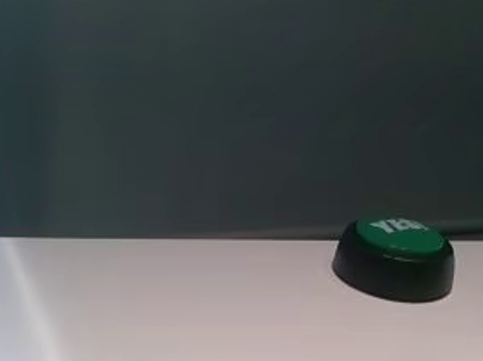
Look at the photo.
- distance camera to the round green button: 462 millimeters
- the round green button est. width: 83 millimeters
